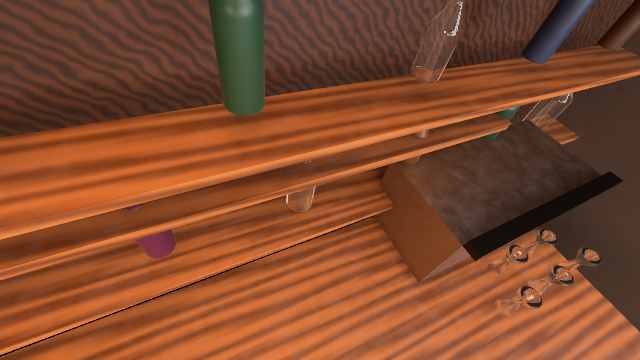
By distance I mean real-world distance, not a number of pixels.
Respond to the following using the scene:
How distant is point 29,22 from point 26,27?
1.2 cm

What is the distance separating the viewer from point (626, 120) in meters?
1.54

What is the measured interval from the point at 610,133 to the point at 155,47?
7.402ft

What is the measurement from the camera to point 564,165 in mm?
1084

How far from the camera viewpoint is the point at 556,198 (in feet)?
3.01

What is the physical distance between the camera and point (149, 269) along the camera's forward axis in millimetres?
768

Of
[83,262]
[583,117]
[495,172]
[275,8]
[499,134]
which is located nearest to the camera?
[275,8]

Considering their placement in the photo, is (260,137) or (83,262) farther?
(83,262)

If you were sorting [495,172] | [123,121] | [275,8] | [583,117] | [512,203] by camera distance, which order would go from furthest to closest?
[583,117] → [495,172] → [512,203] → [275,8] → [123,121]

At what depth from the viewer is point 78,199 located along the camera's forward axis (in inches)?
17.24

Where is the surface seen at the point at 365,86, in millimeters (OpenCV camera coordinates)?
(123, -254, 761)

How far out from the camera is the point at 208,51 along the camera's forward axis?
0.68 m

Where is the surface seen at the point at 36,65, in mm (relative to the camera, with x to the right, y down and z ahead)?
(-562, -227, 557)

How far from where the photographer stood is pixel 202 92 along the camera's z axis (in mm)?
752

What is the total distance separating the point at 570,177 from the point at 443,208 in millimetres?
588

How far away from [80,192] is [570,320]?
1.48 m

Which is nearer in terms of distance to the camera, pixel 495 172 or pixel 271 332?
pixel 271 332

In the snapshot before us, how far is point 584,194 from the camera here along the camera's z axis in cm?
95.0

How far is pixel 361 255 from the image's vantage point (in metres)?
1.05

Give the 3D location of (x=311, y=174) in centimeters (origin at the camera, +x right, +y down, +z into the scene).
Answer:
(-2.2, -1.4, 72.9)

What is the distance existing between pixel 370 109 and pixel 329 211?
405 mm

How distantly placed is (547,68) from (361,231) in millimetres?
898

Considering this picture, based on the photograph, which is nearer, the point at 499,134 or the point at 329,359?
the point at 329,359
